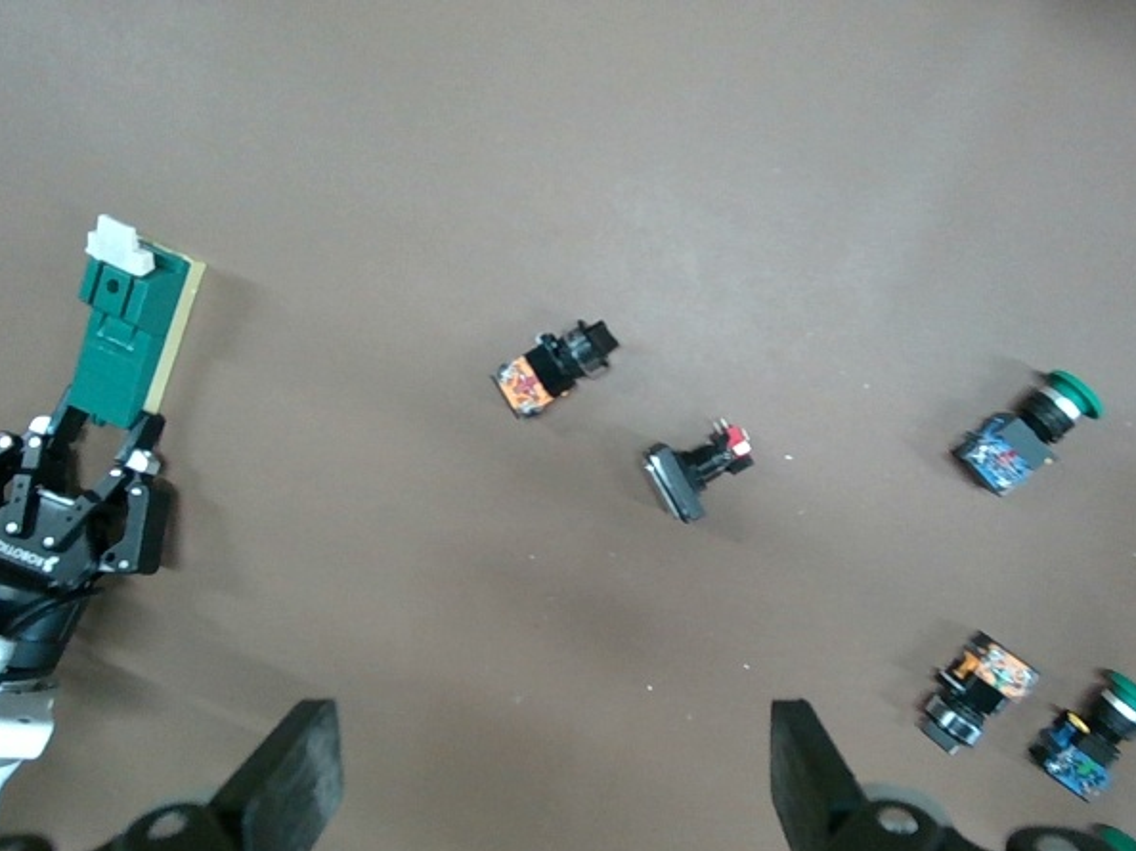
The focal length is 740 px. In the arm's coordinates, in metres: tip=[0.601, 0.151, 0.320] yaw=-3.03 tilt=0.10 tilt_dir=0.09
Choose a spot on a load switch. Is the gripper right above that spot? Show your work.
Load switch: pixel (129, 343)
Spot straight below the gripper: (625, 494)
Gap right in the image ≈ -0.317 m
Gap up in the image ≈ 0.105 m
Image right, in the arm's axes = (cos(yaw), sin(yaw)) = (cos(-3.03), sin(-3.03)) = (-0.994, -0.111)
Image up, in the arm's axes = (-sin(yaw), cos(yaw)) = (0.111, -0.994)
Move = gap right · image right + gap up · image up = -0.317 · (-0.994, -0.111) + 0.105 · (0.111, -0.994) = (0.327, -0.069) m
Goal = tip + move = (0.601, 0.151) + (0.327, -0.069) = (0.928, 0.082) m
Distance to move = √(0.327² + (-0.069)²) = 0.334 m
Lined up (within 0.02 m)? 0.334 ≥ 0.02, so no
